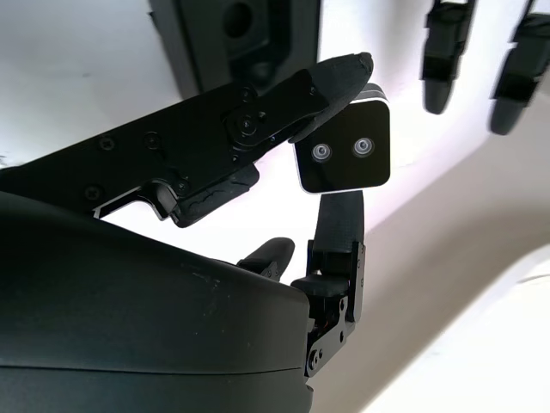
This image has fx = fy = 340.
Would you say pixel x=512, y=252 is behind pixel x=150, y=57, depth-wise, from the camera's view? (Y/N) Y
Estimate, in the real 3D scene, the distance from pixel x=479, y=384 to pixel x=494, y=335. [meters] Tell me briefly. The distance of pixel x=479, y=384 from pixel x=494, y=335 is about 0.138m.
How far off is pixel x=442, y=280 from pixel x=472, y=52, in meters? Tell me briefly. The distance separating pixel x=472, y=52 and pixel x=442, y=280 is roughly 0.687m.
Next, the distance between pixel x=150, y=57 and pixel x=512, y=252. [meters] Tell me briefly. The real-world distance between pixel x=150, y=57 and pixel x=512, y=252 is approximately 1.103m.
